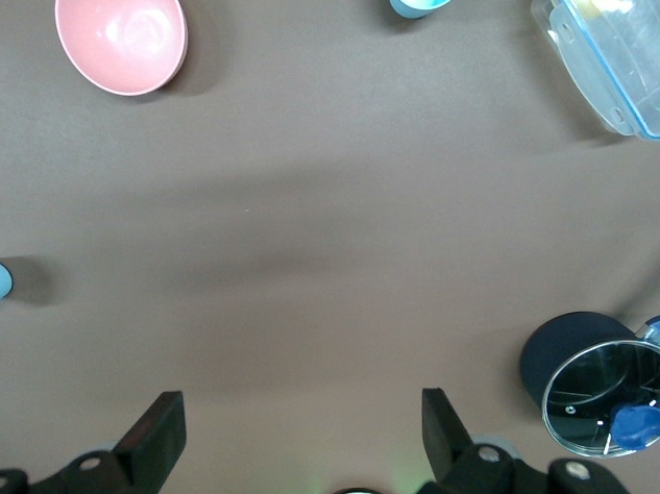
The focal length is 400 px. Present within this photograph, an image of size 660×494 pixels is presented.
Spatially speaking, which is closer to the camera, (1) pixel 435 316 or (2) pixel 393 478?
(1) pixel 435 316

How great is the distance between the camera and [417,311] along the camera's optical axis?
55.9cm

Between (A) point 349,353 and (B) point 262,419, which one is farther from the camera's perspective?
(B) point 262,419

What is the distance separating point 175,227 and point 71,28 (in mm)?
246

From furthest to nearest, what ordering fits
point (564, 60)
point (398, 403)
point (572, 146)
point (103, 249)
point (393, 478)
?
point (393, 478)
point (398, 403)
point (103, 249)
point (572, 146)
point (564, 60)

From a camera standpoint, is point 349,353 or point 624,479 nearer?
point 349,353

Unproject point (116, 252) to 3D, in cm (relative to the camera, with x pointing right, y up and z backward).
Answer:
(-29.3, -0.8, -55.2)

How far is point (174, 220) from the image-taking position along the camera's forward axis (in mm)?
534

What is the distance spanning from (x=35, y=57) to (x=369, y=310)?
20.47 inches

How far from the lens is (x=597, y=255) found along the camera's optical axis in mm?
522

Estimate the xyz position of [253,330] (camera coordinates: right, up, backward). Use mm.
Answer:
(-109, -120, -579)

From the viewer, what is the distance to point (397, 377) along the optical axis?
23.33 inches

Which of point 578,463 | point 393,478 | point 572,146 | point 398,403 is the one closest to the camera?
point 578,463

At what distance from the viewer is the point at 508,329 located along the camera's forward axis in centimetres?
56.1

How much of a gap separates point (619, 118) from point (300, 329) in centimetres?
45.9

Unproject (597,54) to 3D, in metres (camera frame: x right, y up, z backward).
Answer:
(0.262, 0.188, -0.390)

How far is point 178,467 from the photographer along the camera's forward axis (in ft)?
2.18

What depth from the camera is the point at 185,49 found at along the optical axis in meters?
0.44

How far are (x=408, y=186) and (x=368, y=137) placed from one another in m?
0.08

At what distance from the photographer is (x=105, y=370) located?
24.12 inches

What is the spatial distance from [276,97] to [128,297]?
1.140 feet

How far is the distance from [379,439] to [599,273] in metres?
0.40

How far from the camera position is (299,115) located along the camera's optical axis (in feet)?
1.60
